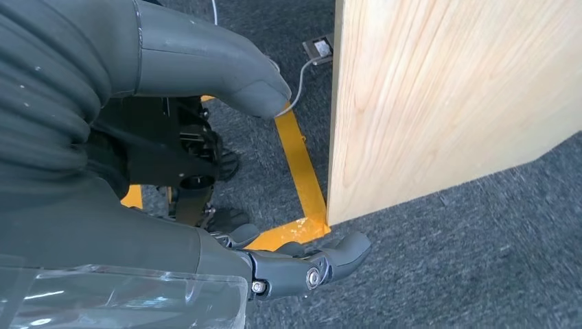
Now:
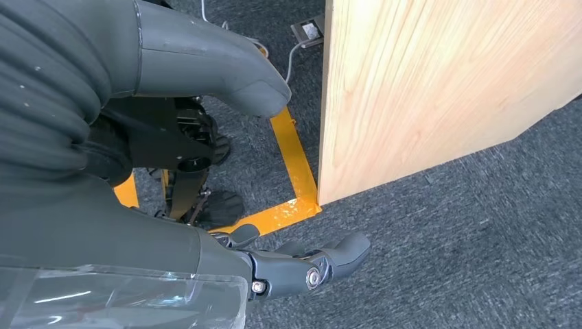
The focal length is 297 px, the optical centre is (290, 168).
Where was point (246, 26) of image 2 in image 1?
[258, 43]
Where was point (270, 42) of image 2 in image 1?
[281, 59]
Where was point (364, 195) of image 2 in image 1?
[375, 215]
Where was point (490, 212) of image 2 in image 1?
[511, 237]
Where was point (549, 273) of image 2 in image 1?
[579, 308]
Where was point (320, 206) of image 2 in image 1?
[329, 227]
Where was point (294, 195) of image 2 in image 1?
[303, 214]
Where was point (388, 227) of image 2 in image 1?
[401, 250]
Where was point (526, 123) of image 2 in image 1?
[549, 144]
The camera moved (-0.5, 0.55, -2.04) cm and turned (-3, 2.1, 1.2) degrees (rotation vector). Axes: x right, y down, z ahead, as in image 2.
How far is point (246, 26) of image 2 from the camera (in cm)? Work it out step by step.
Same point in image 1: (258, 43)
Lens distortion: small
Without the rotation = (258, 43) rotated by (3, -2.1, -1.2) degrees = (243, 24)
Parallax in x = 243 - 246 = -3 px, too small to triangulate
Depth: about 98.5 cm
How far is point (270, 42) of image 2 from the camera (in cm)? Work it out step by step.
Same point in image 1: (281, 59)
Lens distortion: small
Without the rotation = (281, 59) rotated by (3, -2.1, -1.2) degrees = (267, 41)
Parallax in x = 267 - 270 = -3 px, too small to triangulate
Depth: about 95.5 cm
